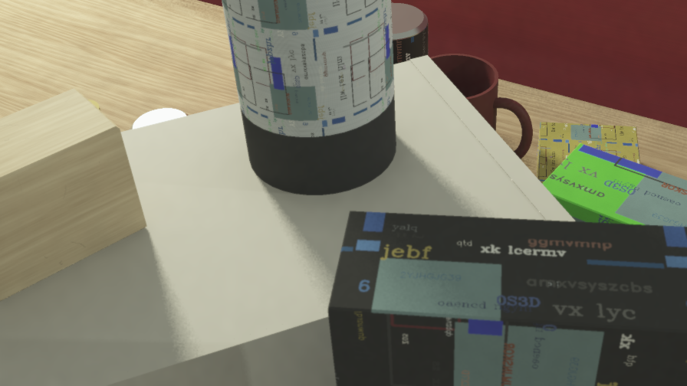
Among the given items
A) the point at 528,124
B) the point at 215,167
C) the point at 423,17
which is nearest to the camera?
the point at 215,167

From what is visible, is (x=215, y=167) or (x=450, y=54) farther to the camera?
(x=450, y=54)

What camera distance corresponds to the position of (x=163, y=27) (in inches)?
44.48

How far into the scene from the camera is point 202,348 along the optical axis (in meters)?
0.404

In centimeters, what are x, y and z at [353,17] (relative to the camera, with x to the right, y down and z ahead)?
(0.5, -8.5, 42.5)

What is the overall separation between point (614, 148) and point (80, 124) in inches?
20.88

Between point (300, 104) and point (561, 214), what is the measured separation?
0.149m

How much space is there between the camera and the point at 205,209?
0.483m

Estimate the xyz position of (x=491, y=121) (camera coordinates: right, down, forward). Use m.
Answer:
(0.135, -0.066, 0.797)

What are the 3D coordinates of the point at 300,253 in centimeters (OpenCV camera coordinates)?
(-2.2, 3.1, 44.9)

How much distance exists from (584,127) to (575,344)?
1.859 feet

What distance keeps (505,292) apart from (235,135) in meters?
0.271

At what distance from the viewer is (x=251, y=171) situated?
0.507 metres

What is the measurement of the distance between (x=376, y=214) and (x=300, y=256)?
11.3 cm

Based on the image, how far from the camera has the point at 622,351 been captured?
0.976ft

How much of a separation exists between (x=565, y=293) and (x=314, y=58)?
0.187 m

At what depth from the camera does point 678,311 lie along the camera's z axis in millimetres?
294

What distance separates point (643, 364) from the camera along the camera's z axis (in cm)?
30.0

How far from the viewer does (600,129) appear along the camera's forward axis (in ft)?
2.719

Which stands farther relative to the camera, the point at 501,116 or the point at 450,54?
the point at 501,116

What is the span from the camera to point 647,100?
99.9 centimetres

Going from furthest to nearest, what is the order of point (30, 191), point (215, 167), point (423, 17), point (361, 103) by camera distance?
point (423, 17) > point (215, 167) > point (361, 103) > point (30, 191)

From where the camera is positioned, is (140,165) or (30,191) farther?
(140,165)
